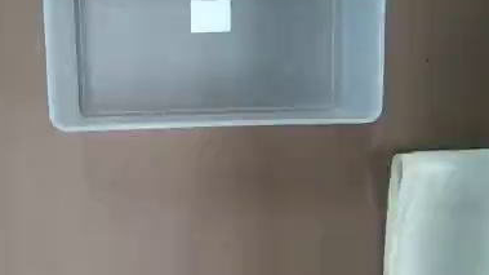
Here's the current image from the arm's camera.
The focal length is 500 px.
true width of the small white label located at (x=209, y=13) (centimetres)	4
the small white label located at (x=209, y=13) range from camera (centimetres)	57
